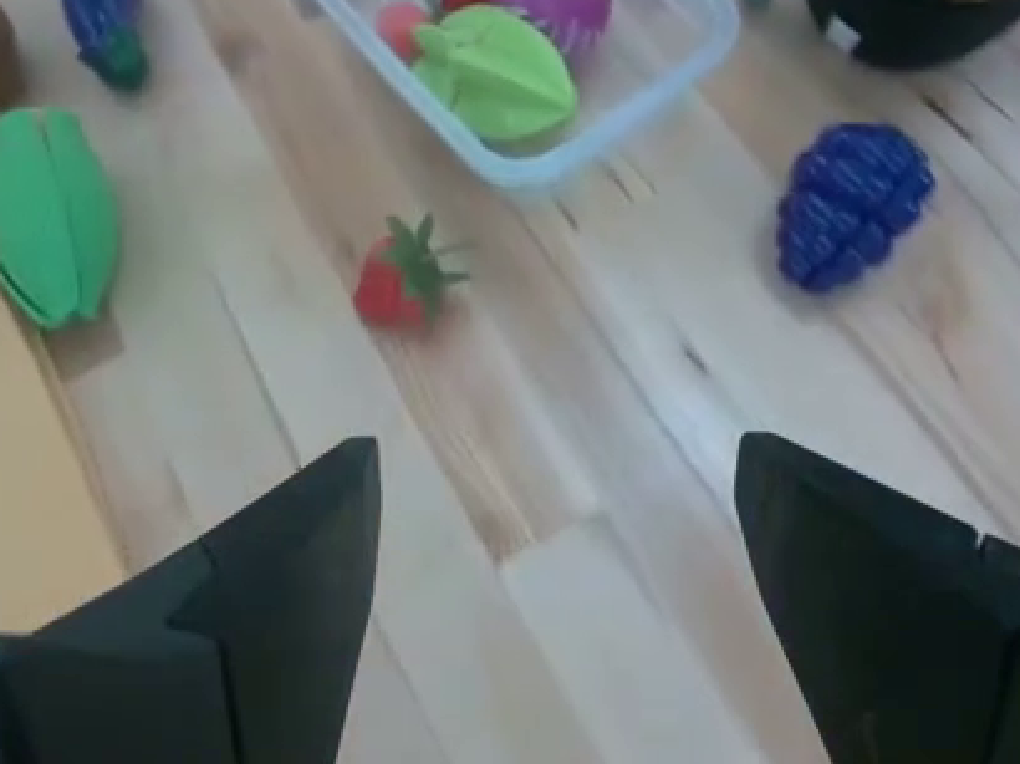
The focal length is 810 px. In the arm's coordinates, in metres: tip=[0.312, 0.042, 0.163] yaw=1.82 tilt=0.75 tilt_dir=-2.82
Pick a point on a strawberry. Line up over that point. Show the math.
Strawberry: at (406, 282)
Spot straight below the gripper: (551, 580)
Error right in the image ≈ -0.049 m
Error up in the image ≈ 0.102 m
Image right, in the arm's axes = (cos(yaw), sin(yaw)) = (cos(1.82), sin(1.82)) = (-0.247, 0.969)
Image up, in the arm's axes = (-sin(yaw), cos(yaw)) = (-0.969, -0.247)
Move = error right × image right + error up × image up = -0.049 × (-0.247, 0.969) + 0.102 × (-0.969, -0.247) = (-0.087, -0.073) m
Goal = tip + move = (0.312, 0.042) + (-0.087, -0.073) = (0.225, -0.031) m
Distance to move = √((-0.087)² + (-0.073)²) = 0.114 m
Lined up before moving (within 0.02 m)? 0.114 ≥ 0.02, so no
